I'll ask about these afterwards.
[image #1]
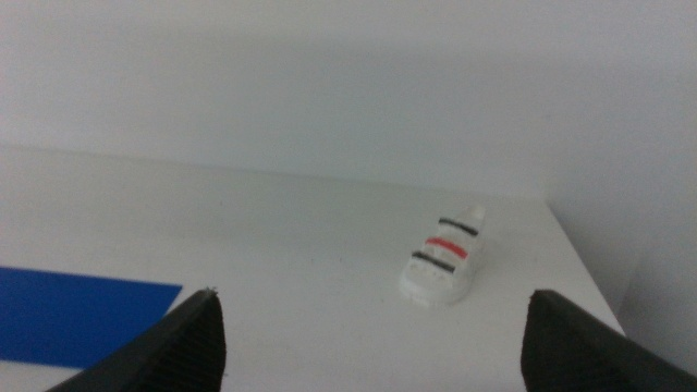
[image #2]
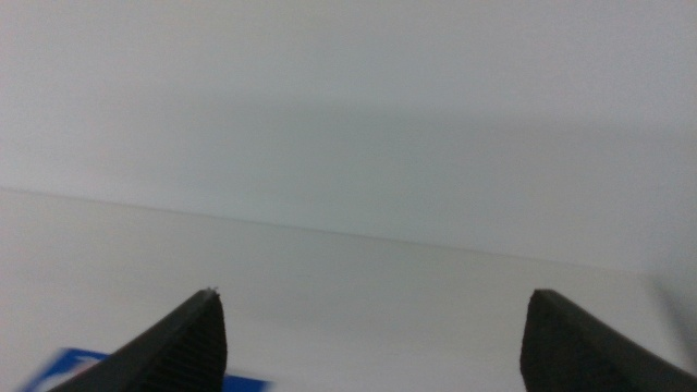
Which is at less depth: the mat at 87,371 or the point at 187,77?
That would be the mat at 87,371.
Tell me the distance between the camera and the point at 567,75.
I'd say 20.3 inches.
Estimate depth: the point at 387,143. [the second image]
Somewhere near 23.1 inches.
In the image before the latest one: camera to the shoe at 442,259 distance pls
About 16.5 inches.
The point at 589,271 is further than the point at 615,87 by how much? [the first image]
4.1 inches, approximately.
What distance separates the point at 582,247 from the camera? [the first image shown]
Roughly 26.5 inches from the viewpoint.
